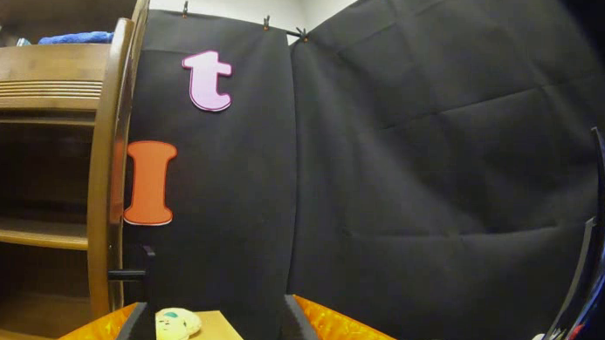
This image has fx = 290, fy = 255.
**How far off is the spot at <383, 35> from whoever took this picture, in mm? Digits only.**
925

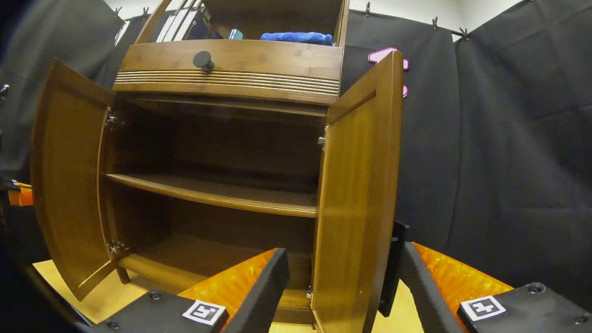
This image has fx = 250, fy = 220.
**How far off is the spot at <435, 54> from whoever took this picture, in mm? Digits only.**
952

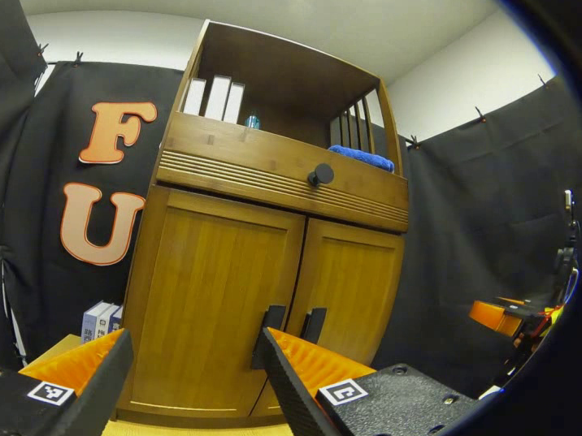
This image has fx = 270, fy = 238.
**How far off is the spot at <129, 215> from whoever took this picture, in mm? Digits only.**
792

